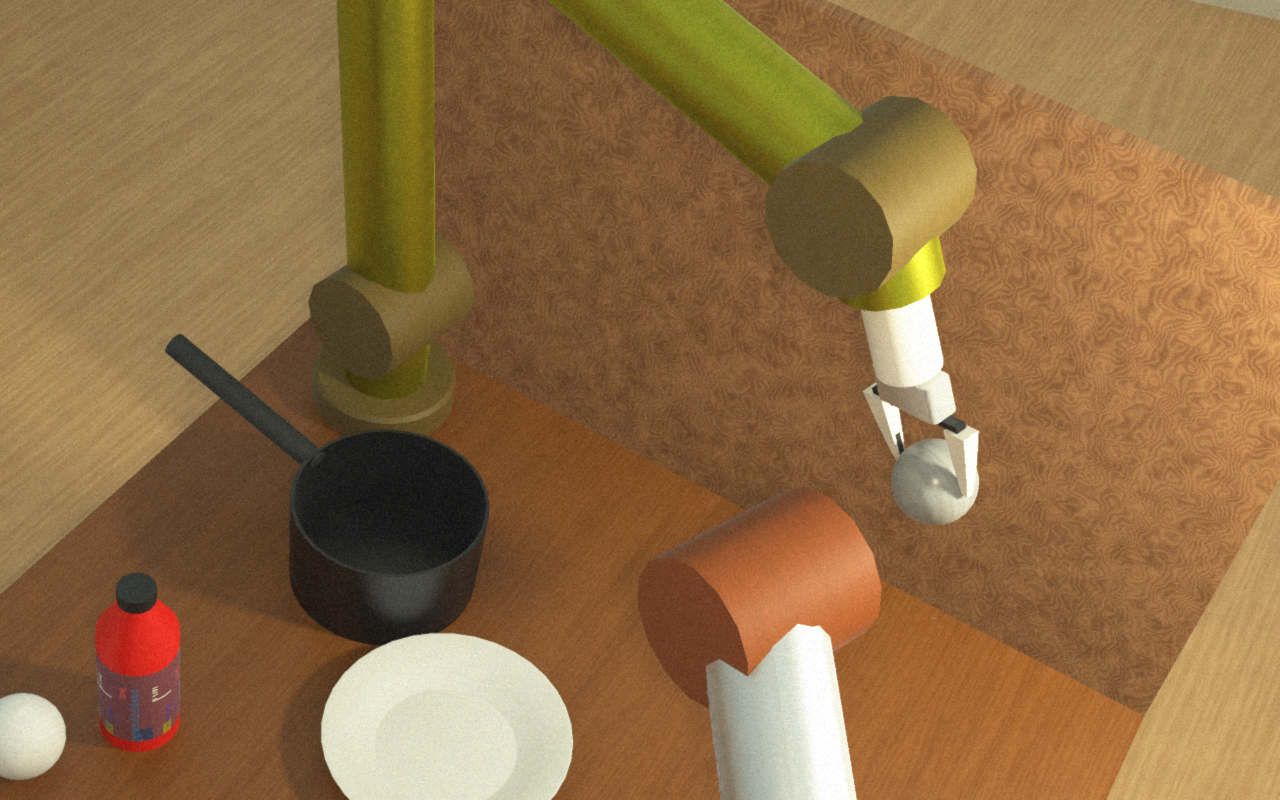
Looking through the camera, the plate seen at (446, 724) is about 1.6 m away.
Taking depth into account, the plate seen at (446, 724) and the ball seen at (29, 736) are 0.3 m apart.
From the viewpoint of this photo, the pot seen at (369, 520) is 1.8 m away.
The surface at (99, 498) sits 2.6 m from the camera.
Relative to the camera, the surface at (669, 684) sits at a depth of 1.7 m.
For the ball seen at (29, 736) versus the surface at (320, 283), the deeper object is the surface at (320, 283).
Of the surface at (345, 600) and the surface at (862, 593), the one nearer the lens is the surface at (862, 593).
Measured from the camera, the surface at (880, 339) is 1.4 m away.
